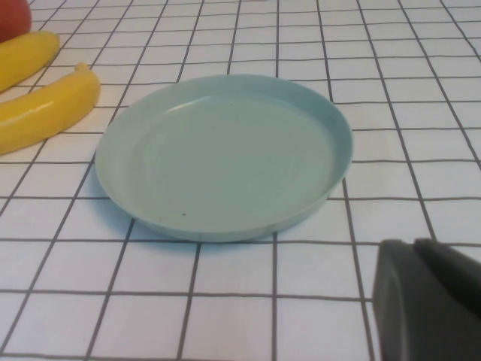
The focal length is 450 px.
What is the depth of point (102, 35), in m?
0.576
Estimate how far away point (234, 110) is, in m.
0.419
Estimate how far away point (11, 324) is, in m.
0.275
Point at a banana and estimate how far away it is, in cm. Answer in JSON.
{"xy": [34, 116], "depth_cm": 38.7}
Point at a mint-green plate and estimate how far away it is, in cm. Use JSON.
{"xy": [222, 158], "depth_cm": 37.0}
